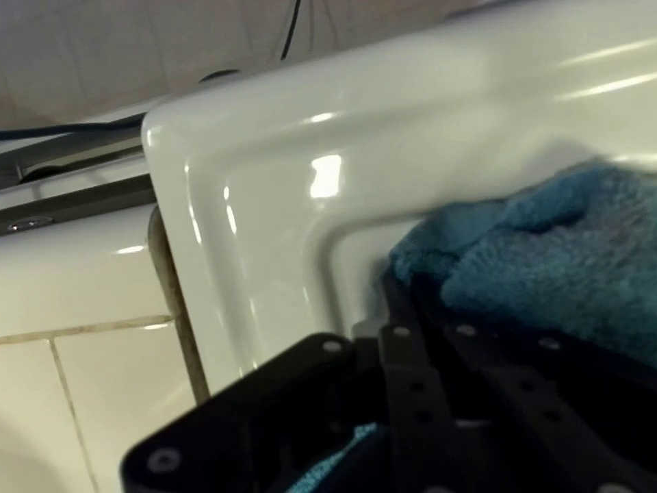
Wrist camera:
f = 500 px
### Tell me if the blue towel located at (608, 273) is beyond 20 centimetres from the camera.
nope

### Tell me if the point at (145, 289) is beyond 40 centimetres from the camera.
nope

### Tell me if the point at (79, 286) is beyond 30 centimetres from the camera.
nope

